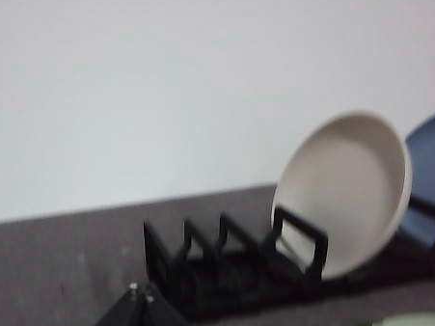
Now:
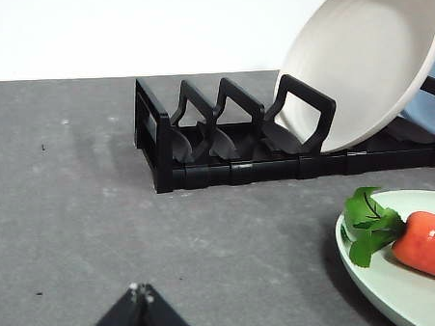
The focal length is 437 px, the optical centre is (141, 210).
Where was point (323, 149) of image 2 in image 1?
[324, 277]
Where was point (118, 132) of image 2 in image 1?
[131, 264]
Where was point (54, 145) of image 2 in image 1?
[72, 285]
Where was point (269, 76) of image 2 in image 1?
[268, 195]
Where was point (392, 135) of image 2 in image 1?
[391, 252]
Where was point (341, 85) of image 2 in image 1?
[333, 215]
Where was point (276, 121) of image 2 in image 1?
[277, 244]
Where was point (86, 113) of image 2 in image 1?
[100, 247]
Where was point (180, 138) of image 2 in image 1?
[188, 274]
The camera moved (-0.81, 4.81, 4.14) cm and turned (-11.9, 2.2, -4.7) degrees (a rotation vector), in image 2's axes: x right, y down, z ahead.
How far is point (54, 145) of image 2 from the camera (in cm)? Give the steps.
Match in image 1: (72, 285)
Lens distortion: small
Without the rotation = (72, 285) rotated by (11.9, -2.2, 4.7) degrees = (53, 187)
Shift in y = 187 − 145 = 42 px
Pixels from centre = 187 − 210 = -23 px
Depth = (focal length × move down − pixels from centre × move ahead) ÷ shift = (437 × 4.81 − (-23) × 4.14) ÷ 42 = (2101.97 − (-95.22)) ÷ 42 = 2197.19 ÷ 42 = 52.3 cm
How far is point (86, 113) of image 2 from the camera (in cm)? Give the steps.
Match in image 1: (100, 247)
Lens distortion: small
Without the rotation = (100, 247) rotated by (11.9, -2.2, 4.7) degrees = (84, 152)
Shift in y = 152 − 113 = 39 px
Pixels from centre = 152 − 210 = -58 px
Depth = (focal length × move down − pixels from centre × move ahead) ÷ shift = (437 × 4.81 − (-58) × 4.14) ÷ 39 = (2101.97 − (-240.12)) ÷ 39 = 2342.09 ÷ 39 = 60.1 cm
